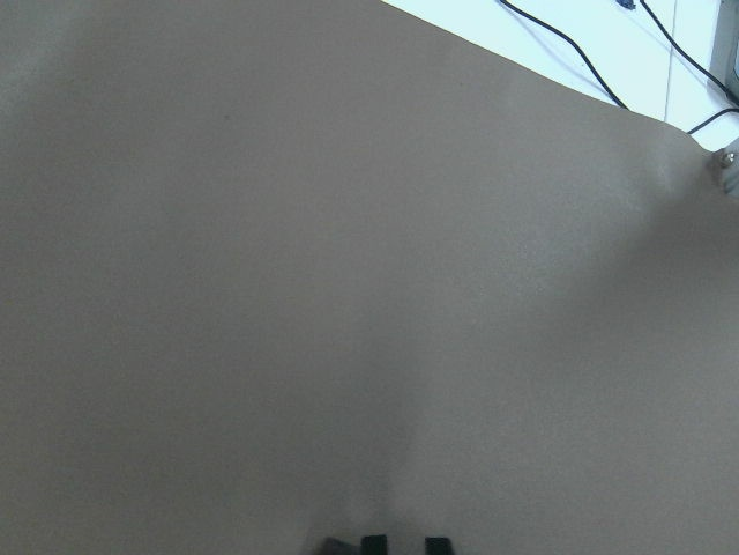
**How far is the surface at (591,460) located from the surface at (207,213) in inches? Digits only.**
7.2

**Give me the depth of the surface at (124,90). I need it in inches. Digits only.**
9.3

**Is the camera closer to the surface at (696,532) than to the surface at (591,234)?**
yes

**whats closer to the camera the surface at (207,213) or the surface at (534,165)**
surface at (207,213)

